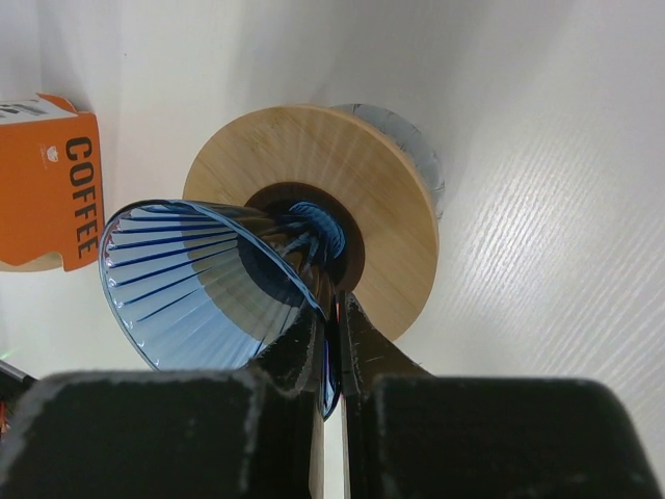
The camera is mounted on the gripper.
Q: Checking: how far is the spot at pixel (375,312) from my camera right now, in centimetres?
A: The spot at pixel (375,312) sits 18.0 centimetres from the camera.
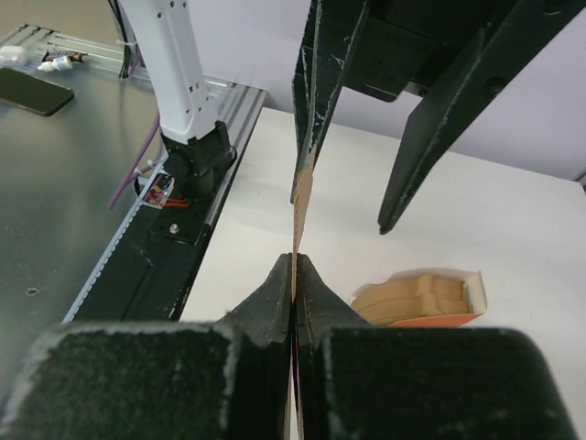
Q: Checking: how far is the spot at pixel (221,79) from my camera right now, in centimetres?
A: The spot at pixel (221,79) sits 79.6 centimetres from the camera.
